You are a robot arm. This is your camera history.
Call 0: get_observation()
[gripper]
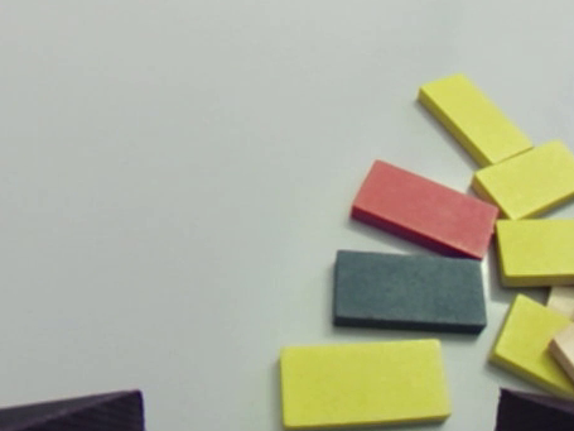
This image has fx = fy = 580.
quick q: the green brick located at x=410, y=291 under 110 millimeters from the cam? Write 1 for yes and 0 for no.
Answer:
0
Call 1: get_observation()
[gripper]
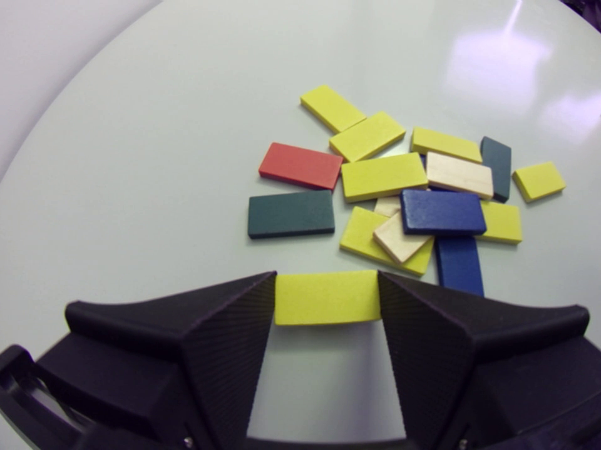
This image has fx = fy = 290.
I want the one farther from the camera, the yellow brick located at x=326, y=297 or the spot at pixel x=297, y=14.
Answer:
the spot at pixel x=297, y=14
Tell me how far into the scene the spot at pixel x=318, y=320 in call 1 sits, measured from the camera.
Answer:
136 millimeters
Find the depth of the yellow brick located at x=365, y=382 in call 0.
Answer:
137 millimeters
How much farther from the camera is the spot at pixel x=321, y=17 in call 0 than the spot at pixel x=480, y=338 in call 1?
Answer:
184 millimeters
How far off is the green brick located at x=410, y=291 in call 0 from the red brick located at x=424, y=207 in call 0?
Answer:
29 millimeters
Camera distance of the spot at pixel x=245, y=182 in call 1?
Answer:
153 millimeters
